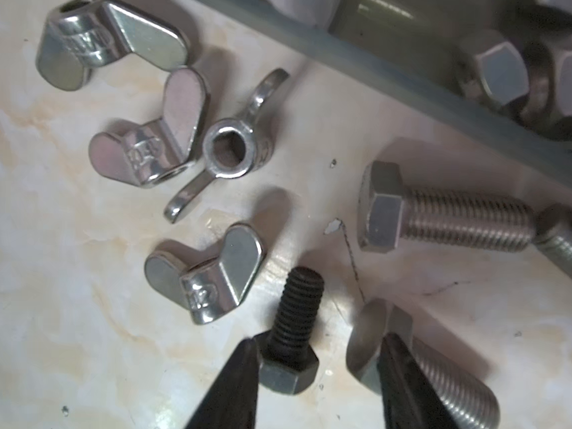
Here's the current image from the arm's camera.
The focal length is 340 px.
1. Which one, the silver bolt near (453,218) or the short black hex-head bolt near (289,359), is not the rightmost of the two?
the short black hex-head bolt
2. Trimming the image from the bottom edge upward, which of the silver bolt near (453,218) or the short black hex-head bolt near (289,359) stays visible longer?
the silver bolt
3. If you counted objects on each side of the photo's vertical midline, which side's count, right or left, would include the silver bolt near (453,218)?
right
